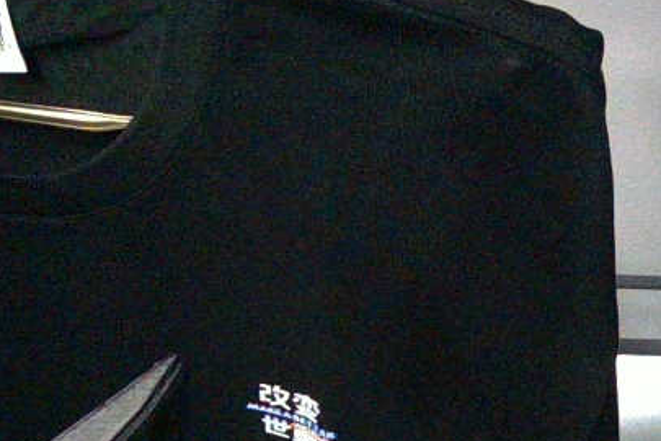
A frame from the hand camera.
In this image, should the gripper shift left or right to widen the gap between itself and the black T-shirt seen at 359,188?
right

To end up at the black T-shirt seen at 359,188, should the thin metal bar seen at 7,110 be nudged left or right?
right

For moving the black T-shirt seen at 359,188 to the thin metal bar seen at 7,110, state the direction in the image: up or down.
up

